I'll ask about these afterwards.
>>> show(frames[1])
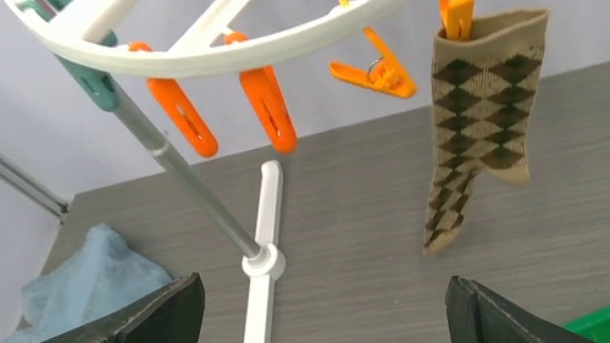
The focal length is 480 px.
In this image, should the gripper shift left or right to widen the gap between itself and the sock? Left
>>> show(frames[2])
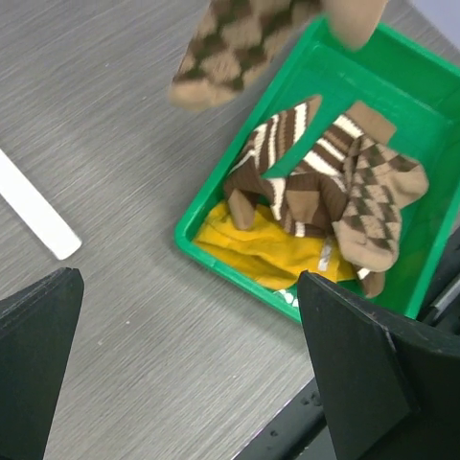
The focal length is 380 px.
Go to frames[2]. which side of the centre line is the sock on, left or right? Right
